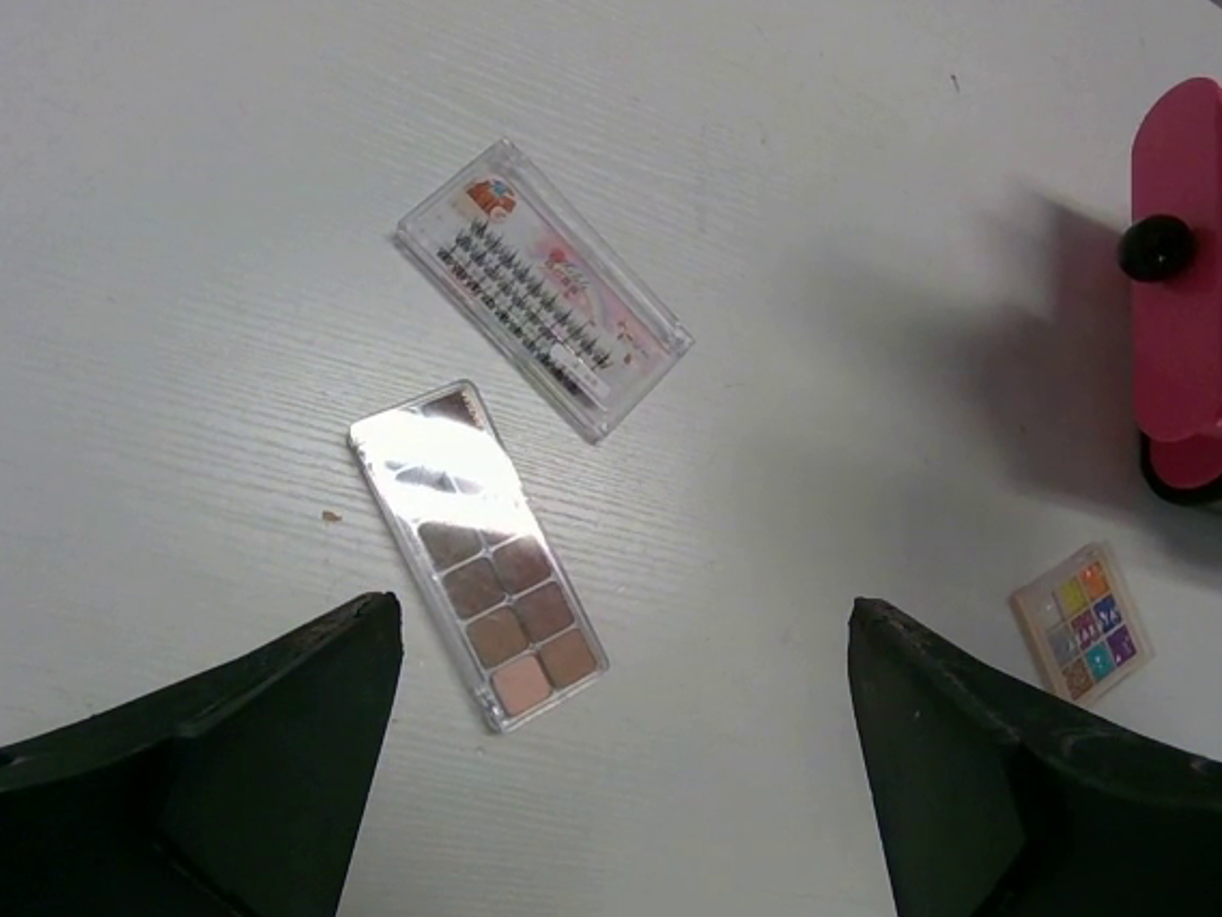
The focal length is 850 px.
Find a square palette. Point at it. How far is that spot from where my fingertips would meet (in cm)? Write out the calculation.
Where the fingertips would meet: at (620, 615), depth ≈ 14.9 cm
Square palette: at (1076, 614), depth ≈ 44.6 cm
Forward = object depth - fingertip depth = 44.6 - 14.9 = 29.7 cm
Right of the fingertips ≈ 23.2 cm
Down from the fingertips ≈ 3.3 cm
Distance = sqrt(forward^2 + right^2 + down^2) = sqrt(29.7^2 + 23.2^2 + 3.3^2) = 37.8 cm
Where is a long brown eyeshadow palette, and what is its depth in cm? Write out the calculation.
Pixel: (435, 463)
Opposite edges: (406, 404), (552, 704)
Size in pixels = sqrt((552 - 406)^2 + (704 - 404)^2) = 334 px
Real size ≈ 13.0 cm
Depth = focal length * real size / size in pixels = 850 * 13.0 / 334 = 33.1 cm
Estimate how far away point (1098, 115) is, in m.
0.511
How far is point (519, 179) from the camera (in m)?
0.358
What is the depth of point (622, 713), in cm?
34.7
